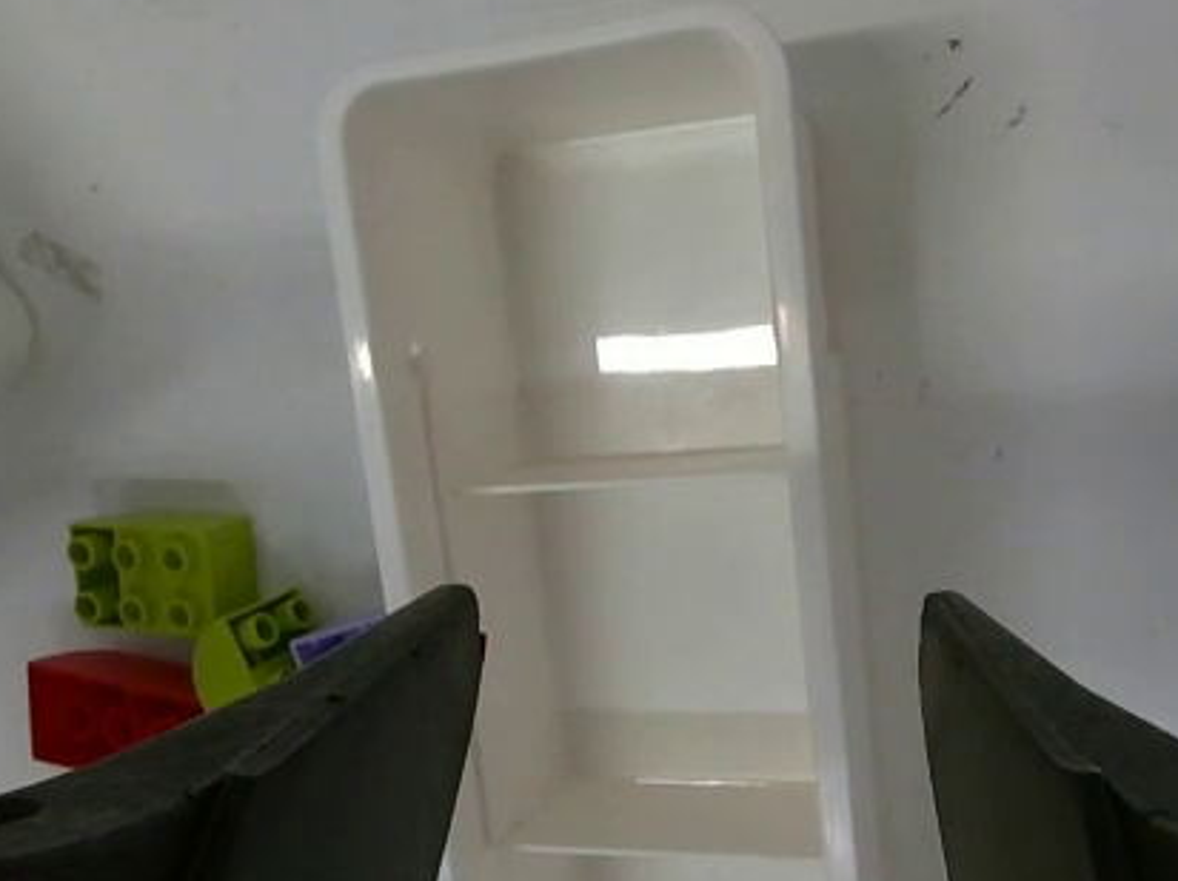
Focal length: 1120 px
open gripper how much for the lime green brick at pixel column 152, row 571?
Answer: 34 millimetres
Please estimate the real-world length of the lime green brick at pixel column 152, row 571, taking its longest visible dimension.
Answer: 51 millimetres
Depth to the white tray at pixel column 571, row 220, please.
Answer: 276 millimetres
